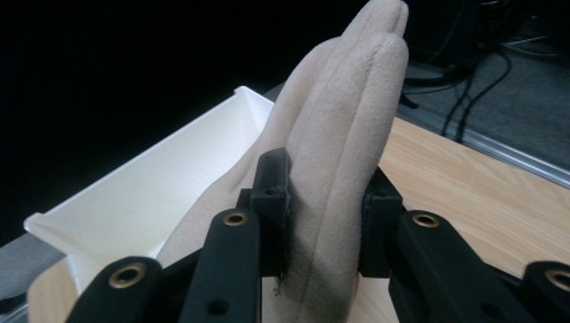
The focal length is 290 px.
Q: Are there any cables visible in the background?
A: Yes, dark cables.
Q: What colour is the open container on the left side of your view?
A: The container is white.
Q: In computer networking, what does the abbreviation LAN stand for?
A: Local area network
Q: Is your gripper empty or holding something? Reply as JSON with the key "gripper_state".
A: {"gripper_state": "holding something"}
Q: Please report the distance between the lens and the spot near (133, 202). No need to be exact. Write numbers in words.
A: Thirty-six centimetres.
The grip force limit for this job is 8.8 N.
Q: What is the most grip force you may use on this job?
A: 8.8 N
